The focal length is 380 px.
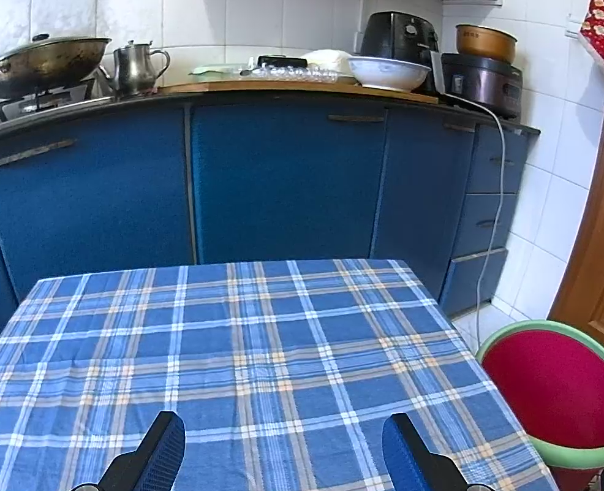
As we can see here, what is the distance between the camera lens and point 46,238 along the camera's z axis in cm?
57.0

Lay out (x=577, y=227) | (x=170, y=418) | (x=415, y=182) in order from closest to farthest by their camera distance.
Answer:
(x=170, y=418)
(x=415, y=182)
(x=577, y=227)

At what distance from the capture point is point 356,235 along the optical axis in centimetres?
95.9

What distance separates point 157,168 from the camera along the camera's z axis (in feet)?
2.112

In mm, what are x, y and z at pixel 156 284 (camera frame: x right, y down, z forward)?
(-194, 48, 479)

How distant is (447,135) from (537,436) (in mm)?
801

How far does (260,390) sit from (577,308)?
1319 millimetres

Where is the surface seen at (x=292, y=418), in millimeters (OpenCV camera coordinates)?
(-7, 142, 288)

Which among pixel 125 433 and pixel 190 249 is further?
pixel 190 249

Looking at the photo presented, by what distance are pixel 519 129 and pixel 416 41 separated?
0.464 meters

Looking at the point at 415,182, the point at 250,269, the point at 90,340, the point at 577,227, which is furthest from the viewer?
the point at 577,227

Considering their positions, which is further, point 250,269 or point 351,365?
point 250,269

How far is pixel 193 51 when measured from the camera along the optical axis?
103.7 centimetres

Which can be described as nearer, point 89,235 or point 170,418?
point 170,418

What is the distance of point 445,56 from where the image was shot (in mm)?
1184

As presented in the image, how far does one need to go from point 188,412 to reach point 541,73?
154.6cm

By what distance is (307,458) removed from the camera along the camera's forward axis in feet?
0.828

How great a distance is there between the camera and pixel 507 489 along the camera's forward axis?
21.7 cm

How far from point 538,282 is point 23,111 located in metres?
1.757

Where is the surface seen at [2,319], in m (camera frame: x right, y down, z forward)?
(-0.579, 0.112, 0.552)

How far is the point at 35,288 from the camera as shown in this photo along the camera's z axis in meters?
0.464

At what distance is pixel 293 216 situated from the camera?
837 millimetres

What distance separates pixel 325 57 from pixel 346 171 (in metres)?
0.397
